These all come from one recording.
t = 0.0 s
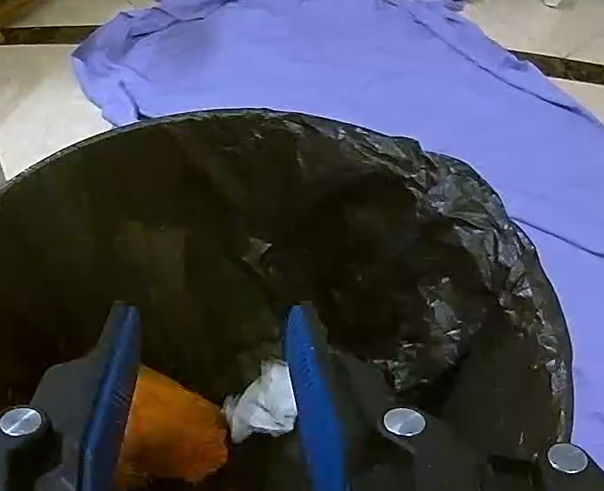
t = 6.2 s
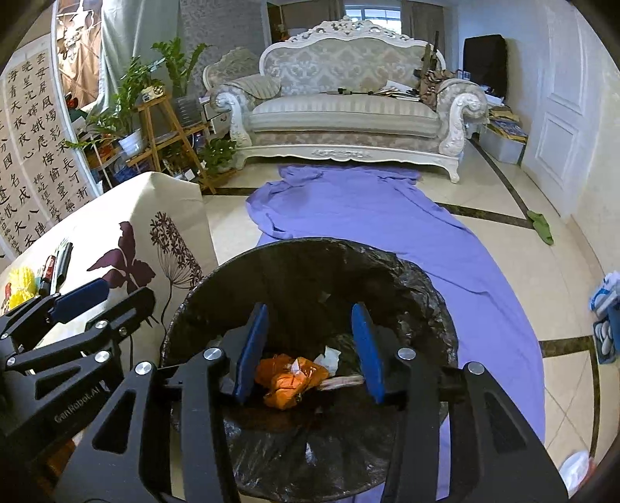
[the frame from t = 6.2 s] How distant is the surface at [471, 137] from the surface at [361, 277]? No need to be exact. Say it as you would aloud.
Two hundred eighty centimetres.
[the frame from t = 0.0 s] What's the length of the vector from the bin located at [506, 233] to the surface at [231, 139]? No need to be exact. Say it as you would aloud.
Fourteen centimetres.
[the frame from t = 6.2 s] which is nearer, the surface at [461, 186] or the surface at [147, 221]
The surface at [147, 221].
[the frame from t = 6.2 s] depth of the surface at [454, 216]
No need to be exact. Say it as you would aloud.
One hundred thirteen centimetres.
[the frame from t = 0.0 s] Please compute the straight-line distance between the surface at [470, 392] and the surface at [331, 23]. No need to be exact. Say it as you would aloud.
One hundred twenty-three centimetres.
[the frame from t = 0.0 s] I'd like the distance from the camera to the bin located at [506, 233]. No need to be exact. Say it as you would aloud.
Twenty-two centimetres.
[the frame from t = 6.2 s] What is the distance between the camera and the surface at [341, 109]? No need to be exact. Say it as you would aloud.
One hundred twenty-five centimetres.
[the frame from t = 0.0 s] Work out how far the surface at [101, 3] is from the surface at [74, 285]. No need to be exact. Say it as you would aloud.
One hundred forty-four centimetres.
